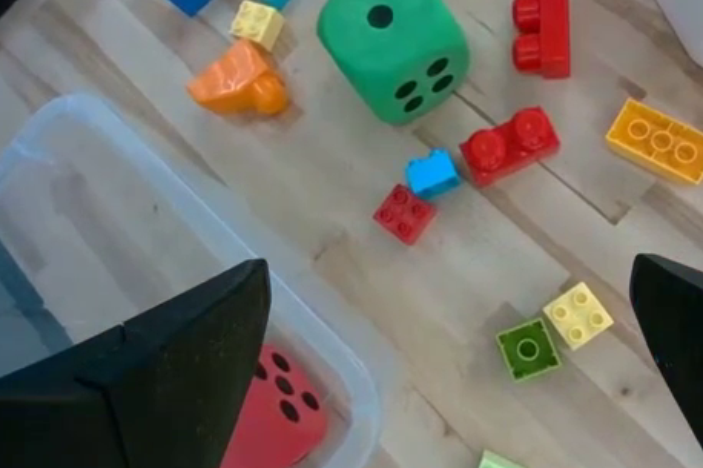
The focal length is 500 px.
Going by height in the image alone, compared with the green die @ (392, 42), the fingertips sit lower.
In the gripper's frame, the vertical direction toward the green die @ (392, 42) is up.
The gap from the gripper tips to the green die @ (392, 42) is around 237 millimeters.
